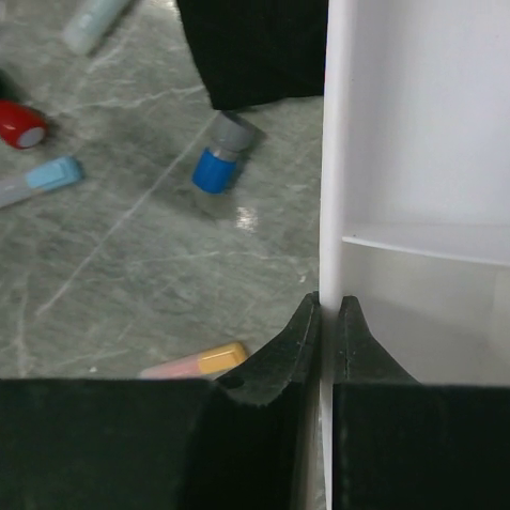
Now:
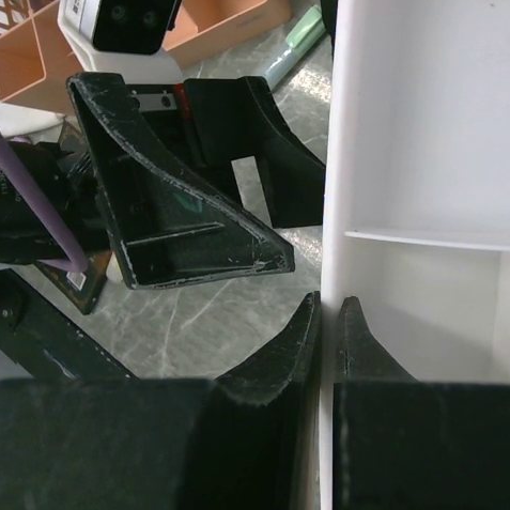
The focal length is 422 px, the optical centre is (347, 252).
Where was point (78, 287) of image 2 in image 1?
out of view
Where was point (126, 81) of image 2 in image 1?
out of view
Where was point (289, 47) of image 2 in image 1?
out of view
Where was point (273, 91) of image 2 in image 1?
[107, 34]
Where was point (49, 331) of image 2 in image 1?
out of view
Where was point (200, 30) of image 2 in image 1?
out of view
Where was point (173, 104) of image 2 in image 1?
out of view
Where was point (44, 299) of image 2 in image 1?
out of view
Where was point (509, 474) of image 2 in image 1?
on the gripper
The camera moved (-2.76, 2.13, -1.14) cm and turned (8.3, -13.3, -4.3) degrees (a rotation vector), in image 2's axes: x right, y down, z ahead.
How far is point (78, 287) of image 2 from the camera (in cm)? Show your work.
In image 1: out of view, so can't triangulate
Estimated depth: about 55.6 cm
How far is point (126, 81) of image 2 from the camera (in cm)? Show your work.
In image 1: out of view, so can't triangulate
Estimated depth: about 21.3 cm
